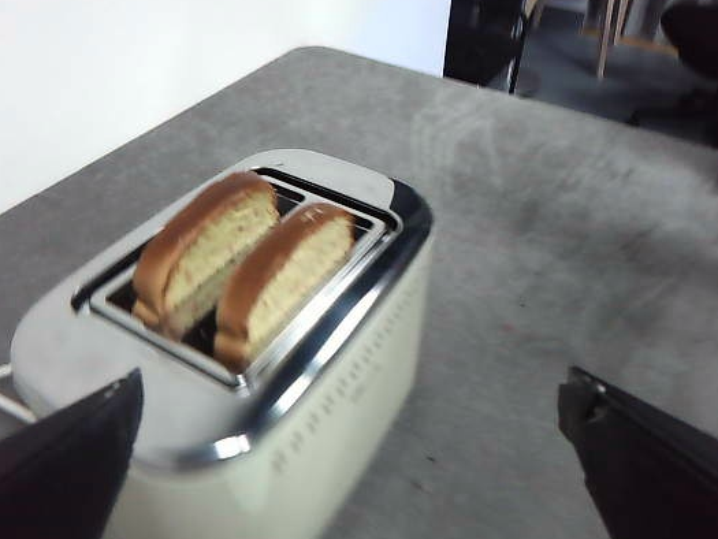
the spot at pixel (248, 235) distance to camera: 366 mm
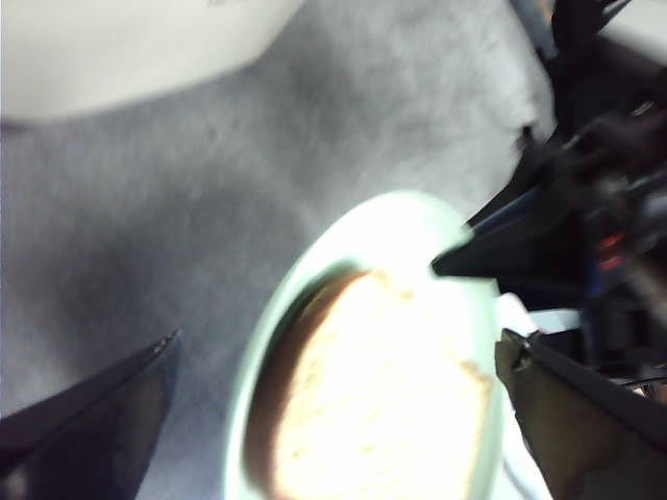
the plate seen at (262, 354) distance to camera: 143 mm
